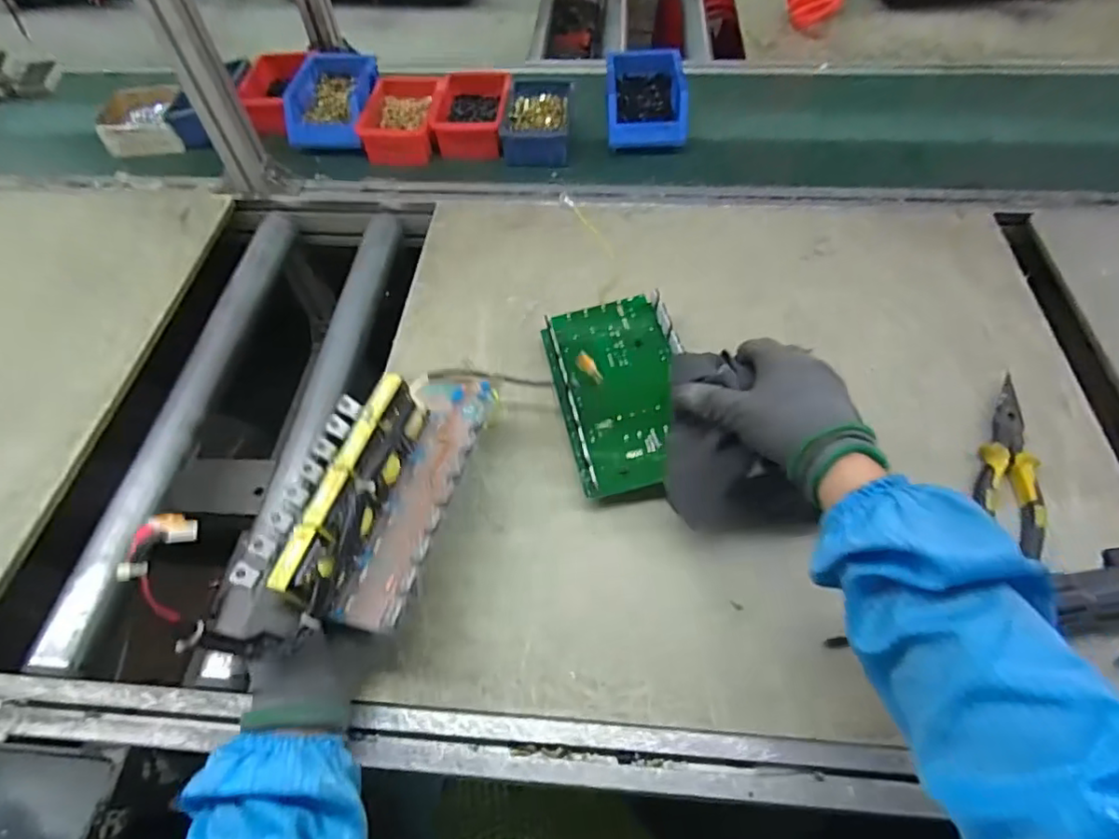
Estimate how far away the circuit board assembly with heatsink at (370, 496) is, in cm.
45.6
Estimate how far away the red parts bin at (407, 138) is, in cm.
84.7
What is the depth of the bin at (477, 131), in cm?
84.8
